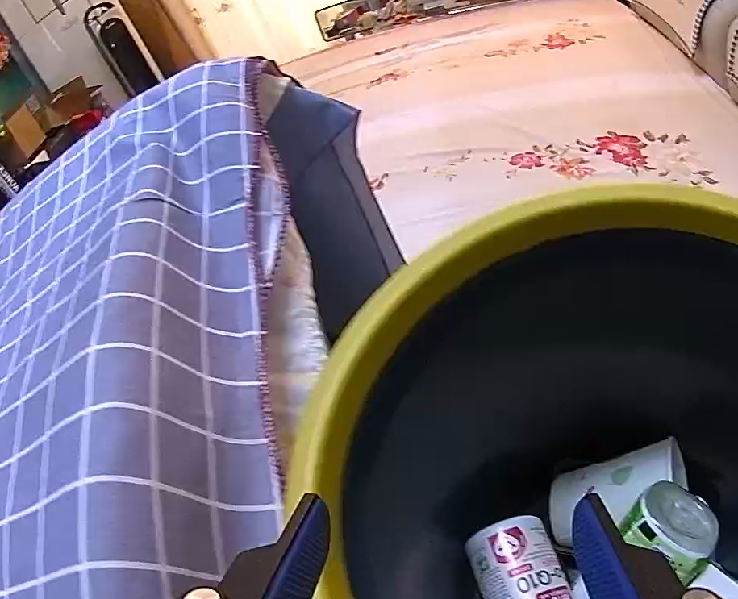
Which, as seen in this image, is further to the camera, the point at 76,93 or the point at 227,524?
the point at 76,93

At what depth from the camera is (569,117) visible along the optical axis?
1074 mm

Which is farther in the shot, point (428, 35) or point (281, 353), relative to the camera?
point (428, 35)

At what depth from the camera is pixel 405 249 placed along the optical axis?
0.94 metres

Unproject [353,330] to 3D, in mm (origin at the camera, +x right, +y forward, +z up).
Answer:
(-6, 183, -11)

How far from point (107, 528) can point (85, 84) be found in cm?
257.2

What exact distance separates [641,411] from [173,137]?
32.6cm

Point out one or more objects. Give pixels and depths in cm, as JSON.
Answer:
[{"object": "white pill bottle", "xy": [523, 592], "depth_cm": 20.7}, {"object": "paper cup", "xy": [624, 480], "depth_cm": 25.3}, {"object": "green can", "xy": [673, 520], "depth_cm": 19.4}, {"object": "yellow-rimmed dark bin", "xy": [616, 210], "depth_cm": 18.0}]

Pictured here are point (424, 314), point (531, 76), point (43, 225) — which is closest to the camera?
point (424, 314)

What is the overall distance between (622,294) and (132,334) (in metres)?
0.20

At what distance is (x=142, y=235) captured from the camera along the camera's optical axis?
21.9 centimetres

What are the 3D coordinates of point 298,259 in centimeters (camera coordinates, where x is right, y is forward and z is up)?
(-4.0, 27.4, 2.2)

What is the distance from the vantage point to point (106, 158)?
29.8cm

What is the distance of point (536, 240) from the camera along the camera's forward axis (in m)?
0.19

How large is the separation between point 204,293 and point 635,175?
2.997ft

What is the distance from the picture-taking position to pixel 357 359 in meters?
0.18

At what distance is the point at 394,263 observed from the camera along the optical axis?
49.7 centimetres

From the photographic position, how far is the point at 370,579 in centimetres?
15.6
